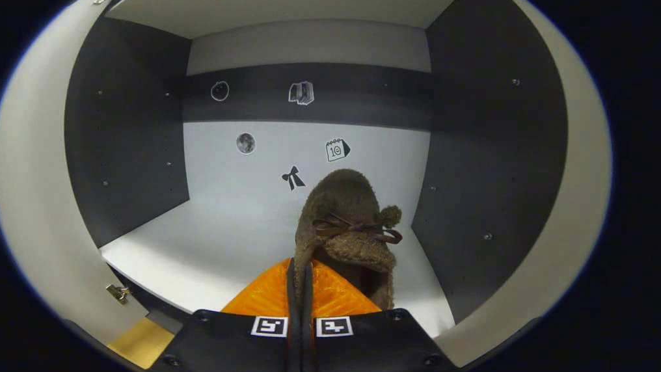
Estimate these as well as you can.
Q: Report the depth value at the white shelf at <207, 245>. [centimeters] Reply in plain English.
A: Measured from the camera, the white shelf at <207, 245> is 27 centimeters away.
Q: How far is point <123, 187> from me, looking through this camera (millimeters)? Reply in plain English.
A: The distance from the camera to point <123, 187> is 208 millimeters.
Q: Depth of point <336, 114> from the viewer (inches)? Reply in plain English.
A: Point <336, 114> is at a depth of 13 inches.
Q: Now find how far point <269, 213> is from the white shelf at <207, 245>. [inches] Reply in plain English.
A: The direct distance between the white shelf at <207, 245> and point <269, 213> works out to 6 inches.
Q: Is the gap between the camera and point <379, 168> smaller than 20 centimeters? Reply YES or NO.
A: NO
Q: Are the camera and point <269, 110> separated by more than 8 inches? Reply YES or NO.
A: YES
